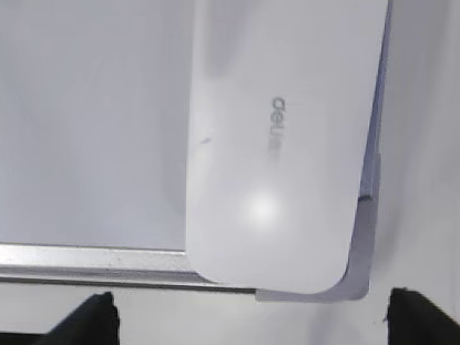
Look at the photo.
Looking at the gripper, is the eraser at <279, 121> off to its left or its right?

Right

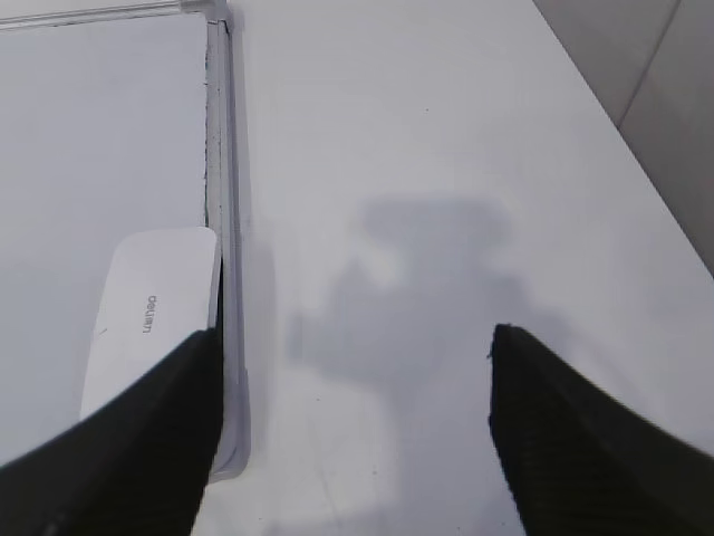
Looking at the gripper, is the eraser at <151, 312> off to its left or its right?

Left

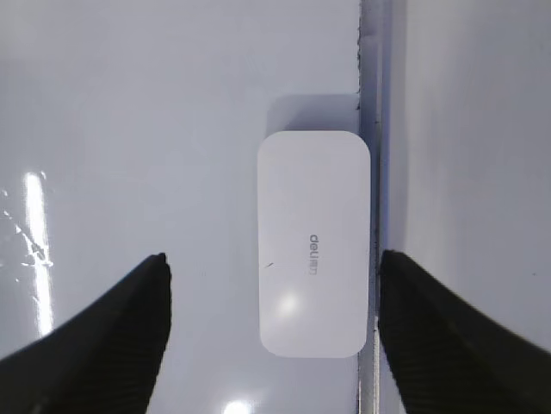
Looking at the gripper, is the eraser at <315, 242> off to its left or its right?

Right

